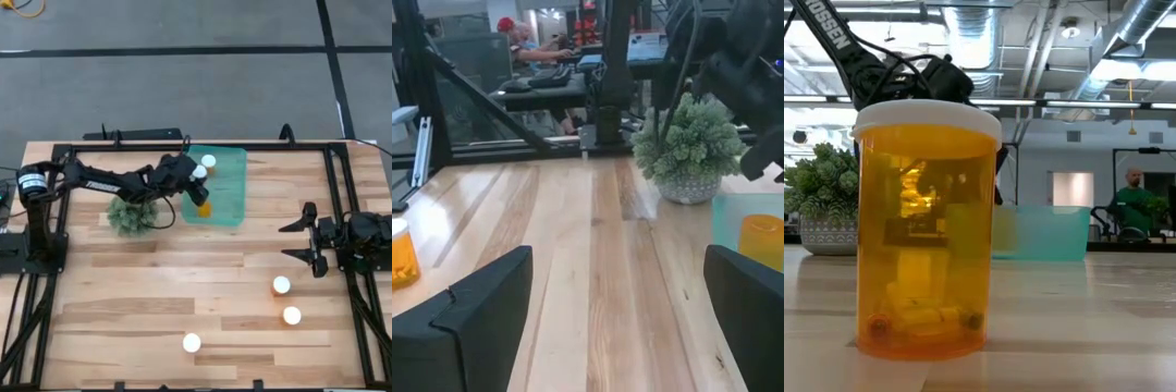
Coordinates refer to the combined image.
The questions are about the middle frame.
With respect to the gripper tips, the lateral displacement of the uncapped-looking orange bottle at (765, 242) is 15 centimetres right.
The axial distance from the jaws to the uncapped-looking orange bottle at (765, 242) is 18 centimetres.
